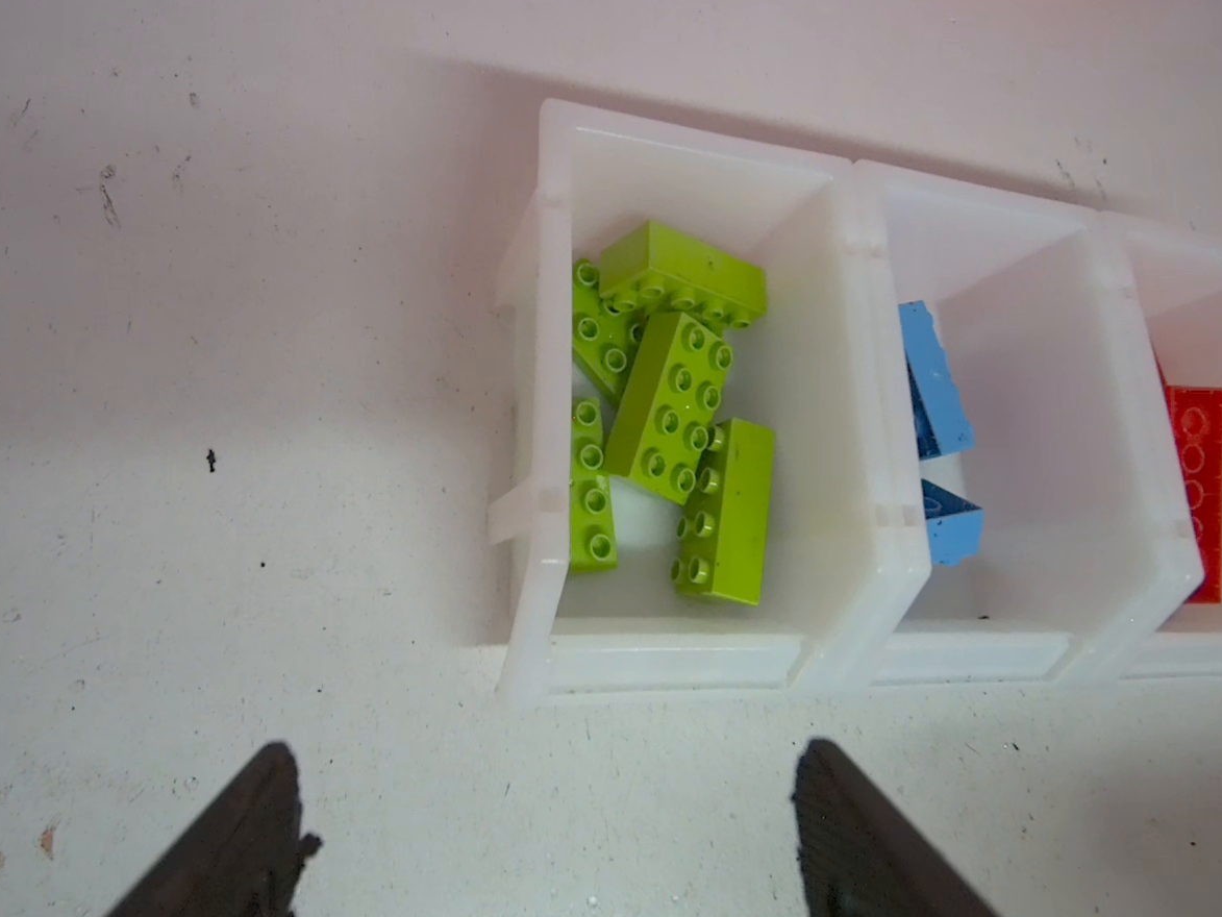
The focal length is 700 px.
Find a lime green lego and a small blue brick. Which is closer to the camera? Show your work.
Lime green lego: pixel (720, 567), depth ≈ 25.5 cm
Small blue brick: pixel (934, 397), depth ≈ 30.2 cm
Depths: 25.5 < 30.2
Closer to the camera: lime green lego
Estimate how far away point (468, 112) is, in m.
0.315
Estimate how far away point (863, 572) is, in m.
0.225
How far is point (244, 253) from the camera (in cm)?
27.1
